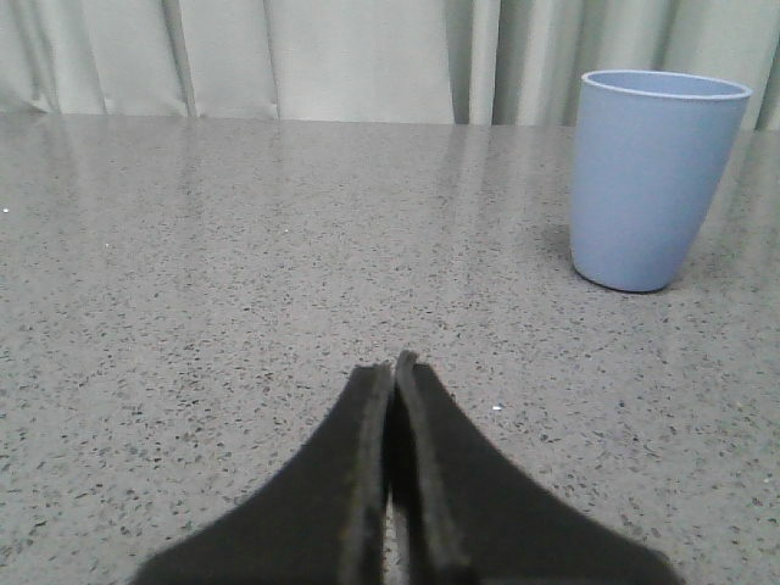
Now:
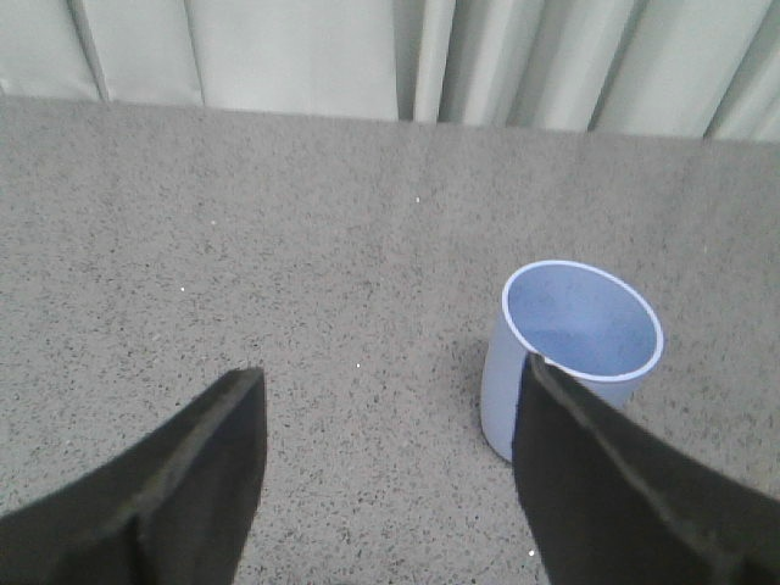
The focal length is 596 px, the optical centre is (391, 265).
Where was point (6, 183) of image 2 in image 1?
[107, 152]
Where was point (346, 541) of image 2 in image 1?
[443, 329]
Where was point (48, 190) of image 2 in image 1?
[143, 155]
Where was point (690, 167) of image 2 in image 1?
[748, 139]
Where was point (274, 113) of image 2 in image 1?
[341, 121]
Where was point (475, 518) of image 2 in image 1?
[581, 319]
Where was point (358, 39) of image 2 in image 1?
[416, 43]
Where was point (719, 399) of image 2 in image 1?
out of view
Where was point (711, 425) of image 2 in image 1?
out of view
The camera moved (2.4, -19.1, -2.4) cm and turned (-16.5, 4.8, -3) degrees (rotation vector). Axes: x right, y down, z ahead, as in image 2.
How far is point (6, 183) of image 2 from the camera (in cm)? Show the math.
In image 1: (107, 152)
Lens distortion: small
Corrected for the turn = (107, 152) rotated by (16.5, -4.8, 3) degrees = (18, -72)
Shift in y = -72 - 183 = -255 px
Pixels from centre = -72 - 265 = -337 px
Depth = (focal length * move down - pixels from centre * move ahead) / shift = (596 * (-19.1) - (-337) * (-2.4)) / (-255) = (-11383.6 - 808.8) / (-255) = -12192.4 / (-255) = 47.8 cm
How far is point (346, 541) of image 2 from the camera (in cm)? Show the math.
In image 1: (443, 329)
Lens distortion: small
Corrected for the turn = (443, 329) rotated by (16.5, -4.8, 3) degrees = (394, 157)
Shift in y = 157 - 541 = -384 px
Pixels from centre = 157 - 265 = -108 px
Depth = (focal length * move down - pixels from centre * move ahead) / shift = (596 * (-19.1) - (-108) * (-2.4)) / (-384) = (-11383.6 - 259.2) / (-384) = -11642.8 / (-384) = 30.3 cm
